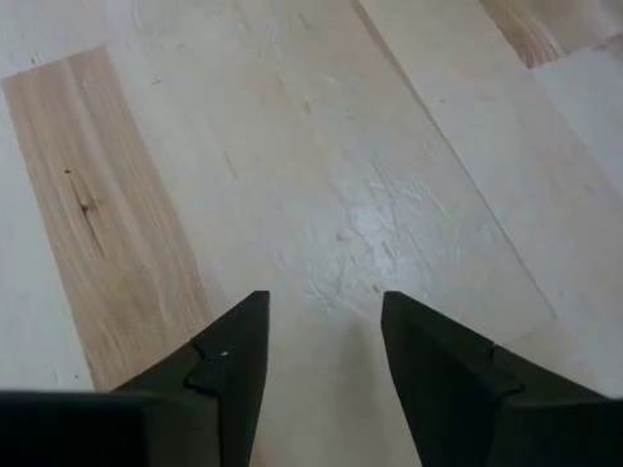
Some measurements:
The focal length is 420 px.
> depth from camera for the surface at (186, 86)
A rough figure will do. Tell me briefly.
Maybe 147 millimetres.
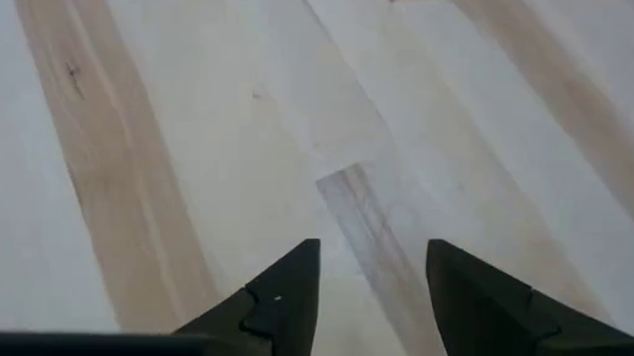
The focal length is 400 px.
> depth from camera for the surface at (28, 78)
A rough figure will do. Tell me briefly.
Maybe 182 millimetres.
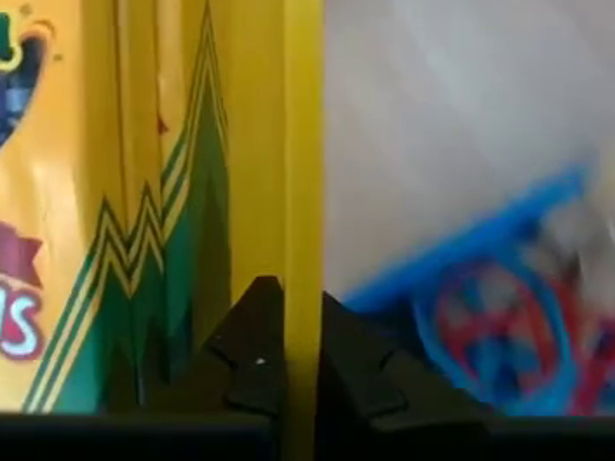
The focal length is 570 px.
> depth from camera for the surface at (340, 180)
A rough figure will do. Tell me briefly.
Maybe 238 millimetres.
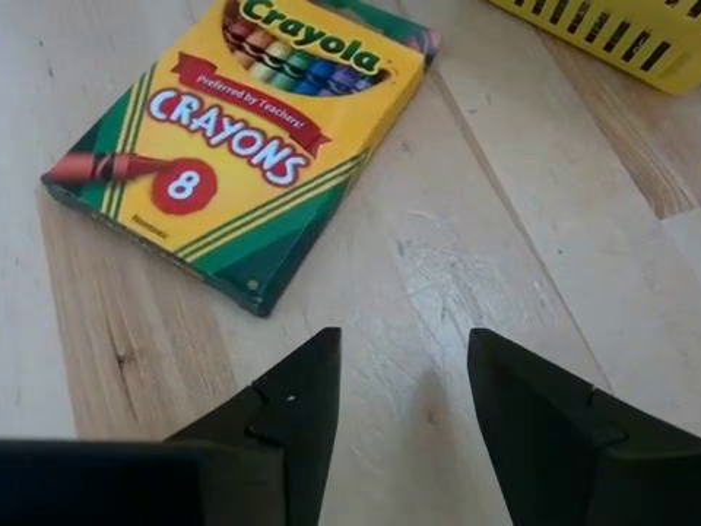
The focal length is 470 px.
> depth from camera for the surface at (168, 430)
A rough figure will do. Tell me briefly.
Maybe 118 millimetres.
